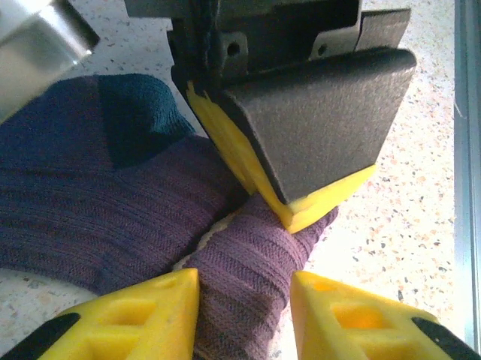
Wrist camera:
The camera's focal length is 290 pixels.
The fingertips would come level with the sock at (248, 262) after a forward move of 5 mm.
